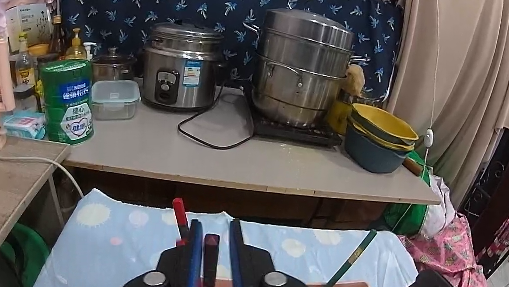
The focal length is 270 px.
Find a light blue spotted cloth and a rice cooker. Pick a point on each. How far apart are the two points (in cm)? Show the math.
Light blue spotted cloth: at (127, 249), depth ≈ 38.8 cm
Rice cooker: at (182, 72), depth ≈ 74.3 cm
Offset across the image ≈ 38.9 cm
Depth offset = 74.3 − 38.8 = 35.5 cm
Total distance = √(offset across the image² + depth offset²) = √(38.9² + 35.5²) = 52.7 cm
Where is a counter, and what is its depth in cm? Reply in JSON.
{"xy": [237, 161], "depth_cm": 63.6}
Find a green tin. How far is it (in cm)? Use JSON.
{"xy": [71, 102], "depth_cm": 53.0}
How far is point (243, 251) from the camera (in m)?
0.093
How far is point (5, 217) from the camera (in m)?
0.327
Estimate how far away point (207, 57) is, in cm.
76.1
